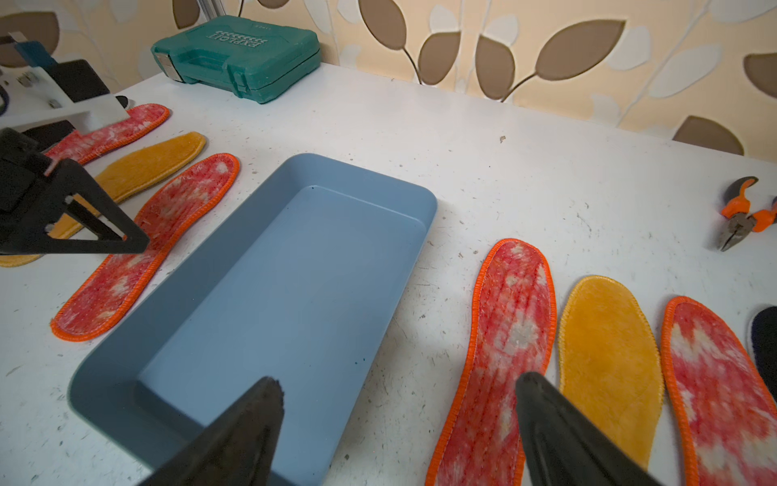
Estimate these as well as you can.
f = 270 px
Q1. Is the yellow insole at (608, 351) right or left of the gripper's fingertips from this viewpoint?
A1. right

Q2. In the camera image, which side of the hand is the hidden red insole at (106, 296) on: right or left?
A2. left

